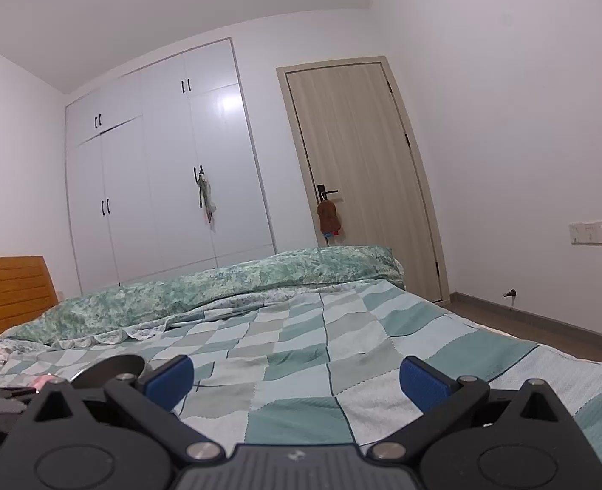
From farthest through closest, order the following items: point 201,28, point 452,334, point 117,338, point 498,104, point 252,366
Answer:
point 201,28, point 498,104, point 117,338, point 252,366, point 452,334

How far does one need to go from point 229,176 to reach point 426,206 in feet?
4.901

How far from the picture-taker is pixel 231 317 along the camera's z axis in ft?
3.098

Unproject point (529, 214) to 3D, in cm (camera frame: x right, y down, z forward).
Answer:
(112.4, -18.6, 126.1)

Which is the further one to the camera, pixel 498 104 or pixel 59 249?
pixel 59 249

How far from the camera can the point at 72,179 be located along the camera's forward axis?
2249mm

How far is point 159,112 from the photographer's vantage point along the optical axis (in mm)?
2273

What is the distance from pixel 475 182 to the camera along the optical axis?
1.696 m

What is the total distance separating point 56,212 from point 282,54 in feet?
7.507

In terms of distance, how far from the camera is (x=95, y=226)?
2.241m

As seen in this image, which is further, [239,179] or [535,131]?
[239,179]

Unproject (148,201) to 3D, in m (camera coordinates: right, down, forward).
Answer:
(-1.182, -0.364, 2.249)

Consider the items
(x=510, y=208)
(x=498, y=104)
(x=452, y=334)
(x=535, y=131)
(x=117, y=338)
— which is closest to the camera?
(x=452, y=334)

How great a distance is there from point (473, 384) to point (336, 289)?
925 millimetres

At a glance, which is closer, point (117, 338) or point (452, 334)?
point (452, 334)

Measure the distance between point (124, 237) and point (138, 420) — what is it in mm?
2571

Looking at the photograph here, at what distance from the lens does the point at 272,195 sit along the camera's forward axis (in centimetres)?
226.4

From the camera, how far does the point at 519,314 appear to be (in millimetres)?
1430

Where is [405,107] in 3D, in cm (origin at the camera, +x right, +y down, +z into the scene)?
(84.2, -113.6, 231.5)

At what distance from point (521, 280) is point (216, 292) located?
1.523m

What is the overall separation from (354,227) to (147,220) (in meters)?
1.571

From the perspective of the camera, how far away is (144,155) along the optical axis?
2260 millimetres

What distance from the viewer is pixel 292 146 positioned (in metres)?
2.281
